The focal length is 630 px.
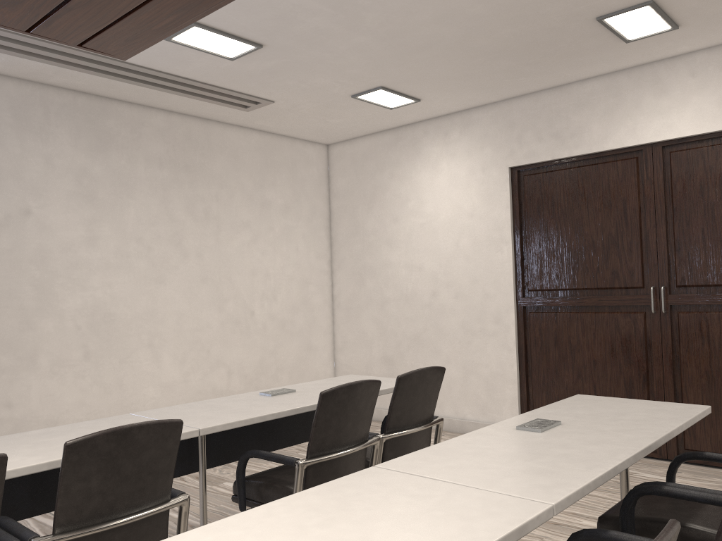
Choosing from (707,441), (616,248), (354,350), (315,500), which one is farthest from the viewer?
(354,350)

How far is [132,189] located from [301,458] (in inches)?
102

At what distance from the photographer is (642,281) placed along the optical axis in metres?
4.69

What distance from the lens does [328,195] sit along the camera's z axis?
268 inches

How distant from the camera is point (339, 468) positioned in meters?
2.65

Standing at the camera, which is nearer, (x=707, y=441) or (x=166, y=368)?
(x=707, y=441)

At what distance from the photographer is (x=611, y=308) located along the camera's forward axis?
4.85 m

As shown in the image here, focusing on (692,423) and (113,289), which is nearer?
(692,423)

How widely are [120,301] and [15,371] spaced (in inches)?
36.1

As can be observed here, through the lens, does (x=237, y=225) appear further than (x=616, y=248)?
Yes

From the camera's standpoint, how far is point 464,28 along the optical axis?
389cm

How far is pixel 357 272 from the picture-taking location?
6.55 m

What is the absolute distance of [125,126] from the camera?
5.10 m

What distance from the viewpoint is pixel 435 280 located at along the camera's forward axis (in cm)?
589

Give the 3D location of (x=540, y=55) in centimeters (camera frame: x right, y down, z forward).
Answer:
(126, -151, 439)

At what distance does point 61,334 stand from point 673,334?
14.8ft

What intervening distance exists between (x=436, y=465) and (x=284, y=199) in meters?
4.76

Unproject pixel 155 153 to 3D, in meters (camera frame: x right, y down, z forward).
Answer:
(-1.74, -1.00, 5.29)

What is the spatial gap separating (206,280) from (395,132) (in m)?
2.34

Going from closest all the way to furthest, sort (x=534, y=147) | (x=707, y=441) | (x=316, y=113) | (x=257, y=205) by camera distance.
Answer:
(x=707, y=441), (x=534, y=147), (x=316, y=113), (x=257, y=205)

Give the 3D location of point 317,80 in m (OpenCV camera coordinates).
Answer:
(-0.33, -1.45, 4.76)

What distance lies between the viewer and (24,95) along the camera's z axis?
4.53 meters

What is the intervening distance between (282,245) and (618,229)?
3.14 metres
